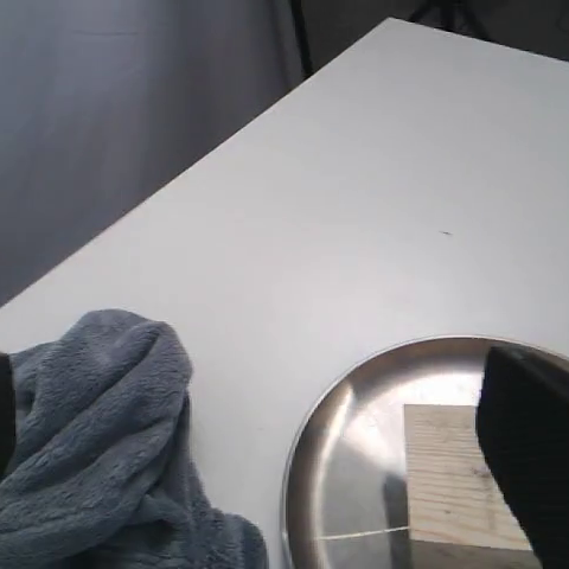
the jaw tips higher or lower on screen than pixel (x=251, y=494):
Higher.
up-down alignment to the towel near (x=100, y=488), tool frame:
Down 18.2 cm.
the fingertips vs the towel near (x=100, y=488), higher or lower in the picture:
Higher.
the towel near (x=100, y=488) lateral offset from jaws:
Left 8.7 cm.
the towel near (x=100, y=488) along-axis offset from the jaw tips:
18.1 cm.
